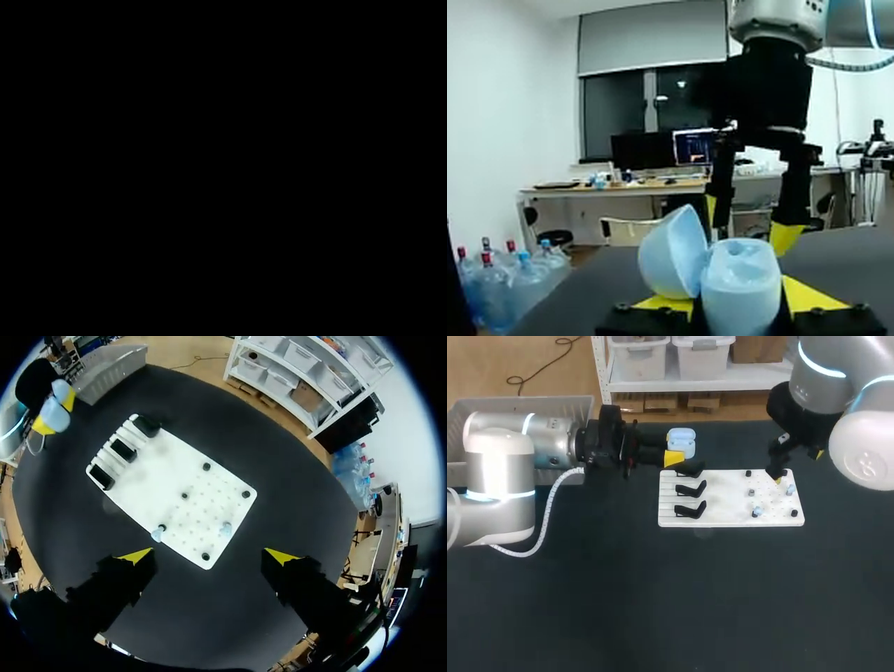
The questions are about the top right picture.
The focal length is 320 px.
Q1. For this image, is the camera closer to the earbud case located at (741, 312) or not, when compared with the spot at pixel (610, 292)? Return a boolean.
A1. True

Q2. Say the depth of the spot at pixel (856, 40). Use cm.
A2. About 29.4 cm

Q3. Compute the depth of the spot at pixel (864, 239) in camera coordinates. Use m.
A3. About 0.577 m

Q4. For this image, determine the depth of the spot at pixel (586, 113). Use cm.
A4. About 314.1 cm

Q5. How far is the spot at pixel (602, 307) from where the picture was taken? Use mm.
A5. About 436 mm

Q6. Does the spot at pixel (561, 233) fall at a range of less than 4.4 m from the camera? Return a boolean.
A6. True

